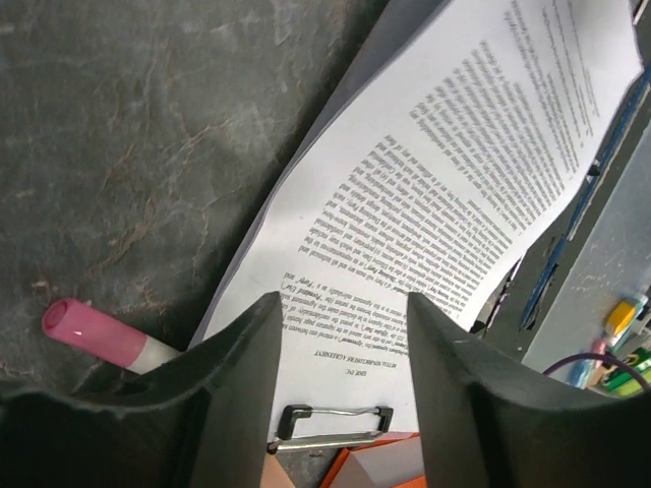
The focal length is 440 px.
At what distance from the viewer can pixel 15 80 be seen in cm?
10.9

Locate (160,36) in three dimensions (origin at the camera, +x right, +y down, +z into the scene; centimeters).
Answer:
(-4.5, -5.6, 12.1)

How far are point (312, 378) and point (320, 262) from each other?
65 millimetres

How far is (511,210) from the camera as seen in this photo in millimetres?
260

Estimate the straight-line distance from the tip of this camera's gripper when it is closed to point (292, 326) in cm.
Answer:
5.8

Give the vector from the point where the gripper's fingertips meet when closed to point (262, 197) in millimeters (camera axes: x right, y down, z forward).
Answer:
(-30, -37, 19)

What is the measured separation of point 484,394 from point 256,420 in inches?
2.40

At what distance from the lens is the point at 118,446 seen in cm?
5.0

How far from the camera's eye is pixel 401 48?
155 mm

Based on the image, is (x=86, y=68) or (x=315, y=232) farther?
(x=315, y=232)

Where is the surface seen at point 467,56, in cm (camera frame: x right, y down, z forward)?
(5.8, -7.6, 17.5)

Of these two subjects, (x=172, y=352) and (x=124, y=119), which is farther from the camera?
(x=172, y=352)

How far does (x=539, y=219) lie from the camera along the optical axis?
289 mm

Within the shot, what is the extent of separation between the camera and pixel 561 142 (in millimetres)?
255

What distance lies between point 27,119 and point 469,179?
18.1cm

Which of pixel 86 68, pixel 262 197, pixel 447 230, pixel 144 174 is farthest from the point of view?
pixel 447 230

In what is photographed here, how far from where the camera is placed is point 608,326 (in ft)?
2.126

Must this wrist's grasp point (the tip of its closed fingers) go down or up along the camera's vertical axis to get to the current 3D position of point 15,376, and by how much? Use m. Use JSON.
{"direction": "down", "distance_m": 0.023}

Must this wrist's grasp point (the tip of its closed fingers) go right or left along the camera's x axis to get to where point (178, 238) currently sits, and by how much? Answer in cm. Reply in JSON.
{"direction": "left", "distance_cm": 5.7}

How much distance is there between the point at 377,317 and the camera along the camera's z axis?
23.7 centimetres

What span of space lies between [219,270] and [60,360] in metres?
0.060

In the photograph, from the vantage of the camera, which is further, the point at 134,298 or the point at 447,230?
the point at 447,230

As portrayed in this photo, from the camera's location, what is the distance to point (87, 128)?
4.82 inches

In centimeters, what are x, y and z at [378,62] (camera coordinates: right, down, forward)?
(1.9, -6.4, 15.4)

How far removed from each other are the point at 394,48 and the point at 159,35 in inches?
3.09

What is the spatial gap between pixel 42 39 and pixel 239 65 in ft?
0.168

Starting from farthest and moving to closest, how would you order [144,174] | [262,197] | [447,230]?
1. [447,230]
2. [262,197]
3. [144,174]
